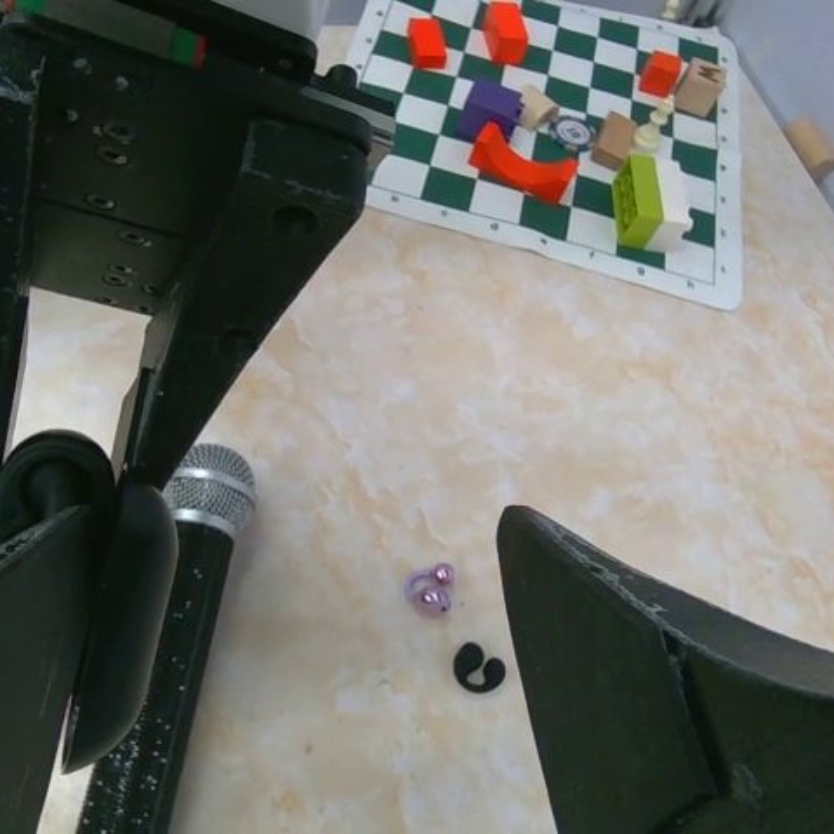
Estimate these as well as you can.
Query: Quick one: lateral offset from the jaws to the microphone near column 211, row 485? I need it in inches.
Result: 1.9 inches to the left.
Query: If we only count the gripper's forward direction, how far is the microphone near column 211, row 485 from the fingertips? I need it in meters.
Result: About 0.137 meters.
